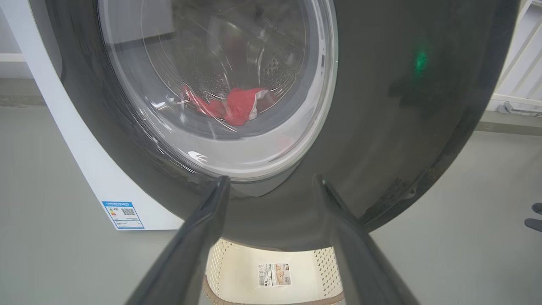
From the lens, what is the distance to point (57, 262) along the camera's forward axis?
480 millimetres

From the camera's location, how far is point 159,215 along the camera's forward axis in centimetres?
52.2

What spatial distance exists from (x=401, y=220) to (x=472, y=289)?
0.824ft

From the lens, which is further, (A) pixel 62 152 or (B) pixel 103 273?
(A) pixel 62 152

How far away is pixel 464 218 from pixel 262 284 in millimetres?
790

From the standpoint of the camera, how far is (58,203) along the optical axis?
0.607 m

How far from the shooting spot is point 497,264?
1.972ft

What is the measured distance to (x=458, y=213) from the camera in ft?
2.518

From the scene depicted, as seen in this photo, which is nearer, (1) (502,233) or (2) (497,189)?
(1) (502,233)

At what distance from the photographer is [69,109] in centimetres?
33.4

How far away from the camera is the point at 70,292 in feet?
1.426

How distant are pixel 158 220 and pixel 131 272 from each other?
13.1 cm

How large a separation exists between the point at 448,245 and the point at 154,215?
889mm

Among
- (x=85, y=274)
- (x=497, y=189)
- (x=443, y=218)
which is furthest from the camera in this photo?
(x=497, y=189)

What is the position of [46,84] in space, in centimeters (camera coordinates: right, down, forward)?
(-36.1, -12.8, 30.6)

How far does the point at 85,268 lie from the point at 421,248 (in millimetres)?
933

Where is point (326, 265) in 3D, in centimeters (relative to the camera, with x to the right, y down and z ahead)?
(13.2, 24.6, 49.5)

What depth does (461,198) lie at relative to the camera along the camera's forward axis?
84.0cm

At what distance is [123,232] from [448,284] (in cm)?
91.5

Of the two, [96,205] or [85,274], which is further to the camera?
[96,205]

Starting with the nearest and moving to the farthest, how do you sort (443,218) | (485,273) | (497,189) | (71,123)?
(71,123), (485,273), (443,218), (497,189)

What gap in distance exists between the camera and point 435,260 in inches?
23.62

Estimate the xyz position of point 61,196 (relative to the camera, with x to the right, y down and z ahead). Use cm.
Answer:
(-67.2, 10.2, 62.6)
